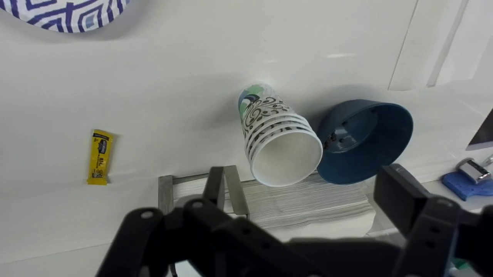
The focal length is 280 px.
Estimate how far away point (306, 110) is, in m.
0.485
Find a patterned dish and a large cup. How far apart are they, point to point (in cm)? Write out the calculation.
Patterned dish: pixel (62, 15), depth ~ 29.6 cm
Large cup: pixel (283, 145), depth ~ 37.9 cm
Gap across the image ~ 27.8 cm
Depth gap = 37.9 - 29.6 = 8.3 cm
Straight-line distance = sqrt(gap across the image**2 + depth gap**2) = sqrt(27.8**2 + 8.3**2) = 29.0 cm
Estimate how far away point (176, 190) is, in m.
0.493
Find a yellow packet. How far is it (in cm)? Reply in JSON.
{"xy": [101, 137], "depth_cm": 42.1}
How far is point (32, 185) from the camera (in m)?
0.450
